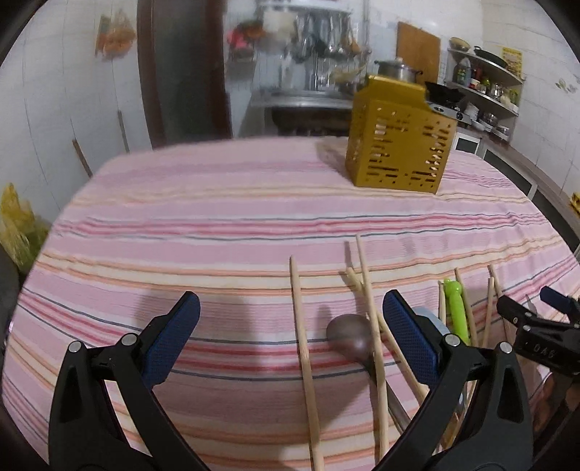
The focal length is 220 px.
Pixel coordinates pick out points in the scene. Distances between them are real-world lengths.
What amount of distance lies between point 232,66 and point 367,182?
139.3 centimetres

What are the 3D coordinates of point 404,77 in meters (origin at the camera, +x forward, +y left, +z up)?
(0.936, -0.658, 0.879)

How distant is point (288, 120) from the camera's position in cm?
101.4

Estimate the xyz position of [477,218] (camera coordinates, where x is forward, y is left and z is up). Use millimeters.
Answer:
(260, -295, 20)

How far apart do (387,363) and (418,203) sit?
230 mm

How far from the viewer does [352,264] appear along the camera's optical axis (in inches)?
8.02

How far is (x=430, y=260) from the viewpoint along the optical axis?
20.4 centimetres

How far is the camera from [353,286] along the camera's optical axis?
18.5cm

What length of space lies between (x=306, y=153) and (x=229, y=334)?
0.329 metres

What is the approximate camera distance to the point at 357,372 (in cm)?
12.8

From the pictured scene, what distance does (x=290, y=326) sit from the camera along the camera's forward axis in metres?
0.157

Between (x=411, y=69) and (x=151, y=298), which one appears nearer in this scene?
(x=151, y=298)

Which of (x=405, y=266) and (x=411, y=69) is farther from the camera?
(x=411, y=69)

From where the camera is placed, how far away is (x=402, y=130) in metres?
0.254

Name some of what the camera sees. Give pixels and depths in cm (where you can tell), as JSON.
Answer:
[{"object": "yellow bag", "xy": [17, 228]}, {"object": "metal spoon", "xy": [349, 338], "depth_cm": 14.7}, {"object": "dark door", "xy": [181, 69], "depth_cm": 109.1}, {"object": "yellow slotted utensil holder", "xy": [398, 140], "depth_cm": 26.3}]

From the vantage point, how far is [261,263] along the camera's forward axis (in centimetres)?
20.2

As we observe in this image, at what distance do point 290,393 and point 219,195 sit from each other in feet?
0.793

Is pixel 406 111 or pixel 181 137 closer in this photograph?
pixel 406 111
